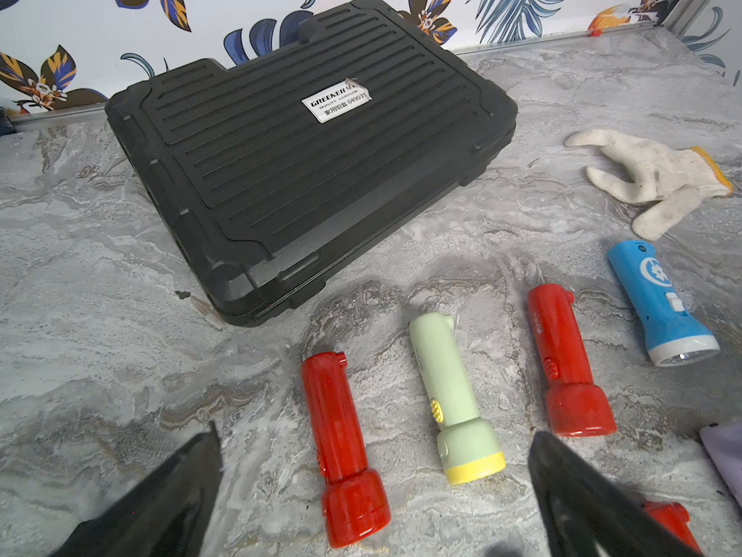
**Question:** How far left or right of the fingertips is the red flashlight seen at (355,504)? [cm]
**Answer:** 1.4 centimeters left

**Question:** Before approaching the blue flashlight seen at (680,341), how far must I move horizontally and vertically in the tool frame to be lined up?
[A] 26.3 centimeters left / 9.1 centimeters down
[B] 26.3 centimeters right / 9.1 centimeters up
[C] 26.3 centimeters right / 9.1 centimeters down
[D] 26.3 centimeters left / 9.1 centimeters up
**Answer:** C

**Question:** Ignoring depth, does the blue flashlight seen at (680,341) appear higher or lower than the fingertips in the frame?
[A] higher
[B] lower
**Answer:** A

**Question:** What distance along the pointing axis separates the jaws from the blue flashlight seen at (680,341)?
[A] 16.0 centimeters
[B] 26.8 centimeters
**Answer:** A

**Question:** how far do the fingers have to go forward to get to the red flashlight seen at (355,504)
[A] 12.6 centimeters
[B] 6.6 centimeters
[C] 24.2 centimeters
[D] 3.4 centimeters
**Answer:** B

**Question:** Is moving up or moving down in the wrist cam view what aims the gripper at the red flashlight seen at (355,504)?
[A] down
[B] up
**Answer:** A

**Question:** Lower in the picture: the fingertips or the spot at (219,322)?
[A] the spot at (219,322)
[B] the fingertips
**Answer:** B

